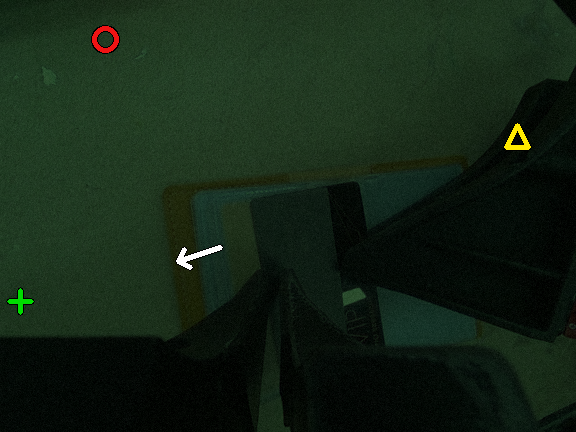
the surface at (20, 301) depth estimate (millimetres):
136
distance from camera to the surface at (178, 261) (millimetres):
154
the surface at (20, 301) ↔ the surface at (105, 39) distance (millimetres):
112
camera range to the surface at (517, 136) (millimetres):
149
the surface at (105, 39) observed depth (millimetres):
144
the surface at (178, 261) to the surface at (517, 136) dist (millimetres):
157
